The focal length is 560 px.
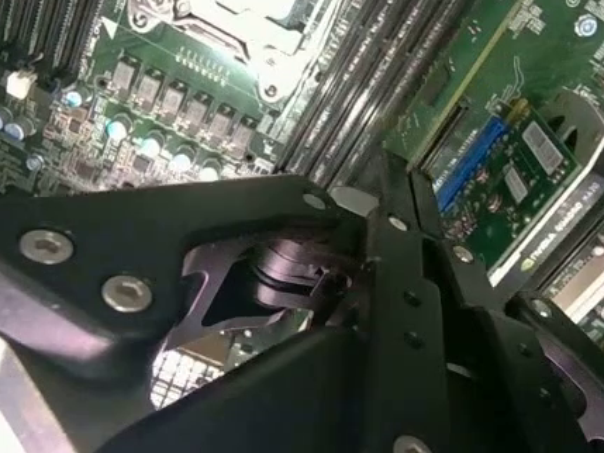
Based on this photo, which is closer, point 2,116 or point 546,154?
point 546,154

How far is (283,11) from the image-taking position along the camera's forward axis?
0.20m

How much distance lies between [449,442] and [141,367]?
0.133 ft

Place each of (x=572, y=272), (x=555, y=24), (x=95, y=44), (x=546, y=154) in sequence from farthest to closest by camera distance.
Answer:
1. (x=572, y=272)
2. (x=95, y=44)
3. (x=555, y=24)
4. (x=546, y=154)

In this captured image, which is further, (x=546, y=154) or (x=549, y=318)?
(x=546, y=154)

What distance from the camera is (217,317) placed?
106 millimetres

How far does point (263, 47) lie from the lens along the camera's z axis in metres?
0.21

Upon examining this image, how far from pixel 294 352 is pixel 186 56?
17.2 cm

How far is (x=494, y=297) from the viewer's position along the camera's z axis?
0.385ft

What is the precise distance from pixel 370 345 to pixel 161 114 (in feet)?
0.60

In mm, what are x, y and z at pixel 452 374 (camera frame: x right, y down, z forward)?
(26, 25, 94)

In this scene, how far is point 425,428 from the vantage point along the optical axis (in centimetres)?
6.9

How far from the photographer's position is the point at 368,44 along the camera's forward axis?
0.697 ft

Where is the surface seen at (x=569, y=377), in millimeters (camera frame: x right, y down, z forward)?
(54, 30, 107)

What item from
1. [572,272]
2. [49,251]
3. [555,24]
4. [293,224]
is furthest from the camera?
[572,272]

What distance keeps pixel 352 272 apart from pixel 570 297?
0.18 m

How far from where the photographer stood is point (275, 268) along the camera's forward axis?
0.379 feet

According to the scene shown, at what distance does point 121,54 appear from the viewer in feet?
0.74

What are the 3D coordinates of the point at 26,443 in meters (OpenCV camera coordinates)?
(-0.035, 0.028, 0.075)

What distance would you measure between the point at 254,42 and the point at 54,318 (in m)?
0.17

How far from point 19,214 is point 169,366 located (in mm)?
184

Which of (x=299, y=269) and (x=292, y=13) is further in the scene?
(x=292, y=13)

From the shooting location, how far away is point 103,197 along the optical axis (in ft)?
0.30
